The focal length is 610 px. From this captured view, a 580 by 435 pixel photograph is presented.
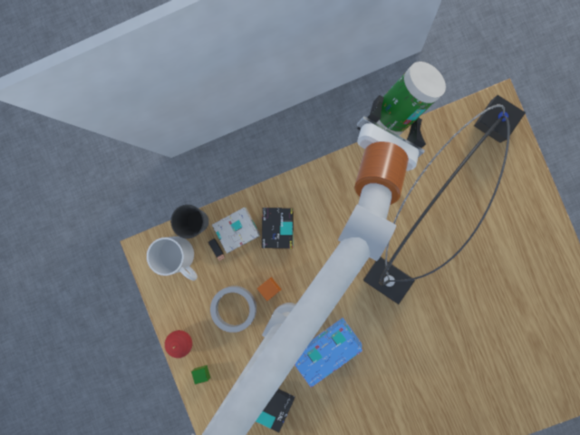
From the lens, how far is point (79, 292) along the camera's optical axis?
2.21m

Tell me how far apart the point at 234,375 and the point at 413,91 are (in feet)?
2.53

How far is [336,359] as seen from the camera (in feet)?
4.10

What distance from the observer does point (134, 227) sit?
218.6 cm

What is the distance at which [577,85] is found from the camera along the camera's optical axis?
2.03 m

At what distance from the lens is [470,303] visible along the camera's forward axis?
1.30 metres

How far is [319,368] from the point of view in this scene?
1.25m

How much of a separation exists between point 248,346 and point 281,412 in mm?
158

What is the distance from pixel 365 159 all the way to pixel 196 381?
70.5 cm

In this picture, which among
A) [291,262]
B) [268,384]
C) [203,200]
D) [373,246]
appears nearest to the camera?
[268,384]

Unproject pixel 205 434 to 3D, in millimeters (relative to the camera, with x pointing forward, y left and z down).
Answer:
(745, 104, 266)

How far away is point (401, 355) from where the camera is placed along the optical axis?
1.31 metres

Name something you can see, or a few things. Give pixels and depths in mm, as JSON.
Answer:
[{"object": "box", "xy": [276, 410], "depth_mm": 1311}, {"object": "bottle", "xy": [410, 97], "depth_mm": 893}, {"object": "mug", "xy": [170, 256], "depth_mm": 1362}]

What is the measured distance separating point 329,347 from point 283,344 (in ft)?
1.65

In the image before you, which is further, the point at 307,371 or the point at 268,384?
the point at 307,371

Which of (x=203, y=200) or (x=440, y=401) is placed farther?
(x=203, y=200)

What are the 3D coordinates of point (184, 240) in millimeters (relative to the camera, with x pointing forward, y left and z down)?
(1341, 233, 51)

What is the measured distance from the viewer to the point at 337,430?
4.352ft
